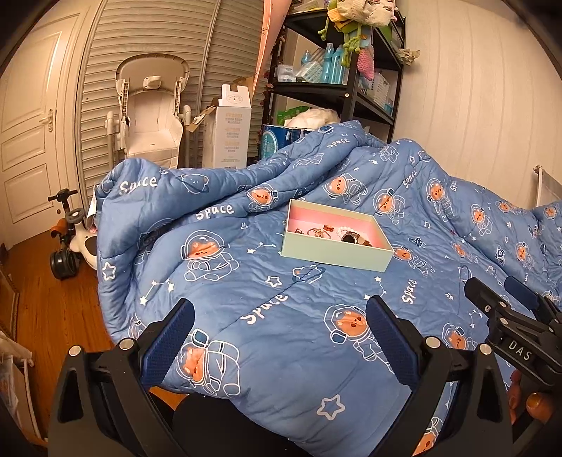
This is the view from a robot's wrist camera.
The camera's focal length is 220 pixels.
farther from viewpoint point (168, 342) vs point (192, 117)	point (192, 117)
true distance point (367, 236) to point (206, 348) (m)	0.418
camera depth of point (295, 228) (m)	0.463
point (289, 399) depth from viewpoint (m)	0.160
